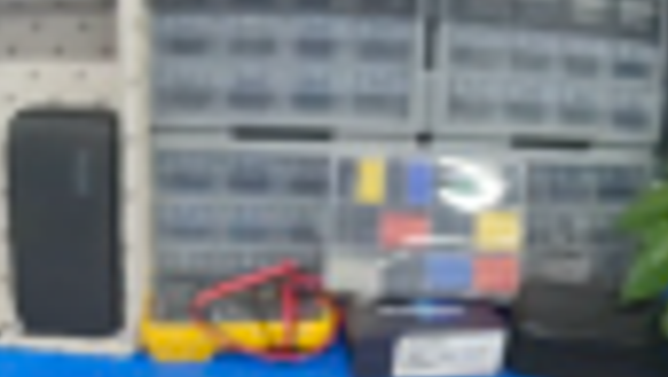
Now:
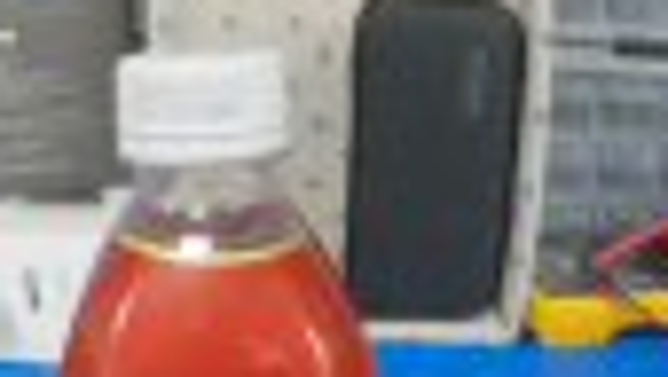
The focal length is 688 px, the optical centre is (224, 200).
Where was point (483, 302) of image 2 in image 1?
[110, 325]
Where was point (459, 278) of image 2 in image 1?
[87, 308]
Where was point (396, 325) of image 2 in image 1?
[49, 339]
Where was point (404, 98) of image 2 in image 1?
[36, 183]
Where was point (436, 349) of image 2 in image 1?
[77, 357]
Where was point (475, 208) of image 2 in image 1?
[90, 258]
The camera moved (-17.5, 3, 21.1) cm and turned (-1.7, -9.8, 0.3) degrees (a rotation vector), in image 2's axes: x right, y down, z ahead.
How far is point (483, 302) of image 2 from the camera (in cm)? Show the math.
In image 1: (110, 325)
Lens distortion: too large to triangulate
Depth ≈ 44.2 cm
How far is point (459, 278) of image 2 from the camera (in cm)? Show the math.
In image 1: (87, 308)
Lens distortion: too large to triangulate
Depth ≈ 43.9 cm
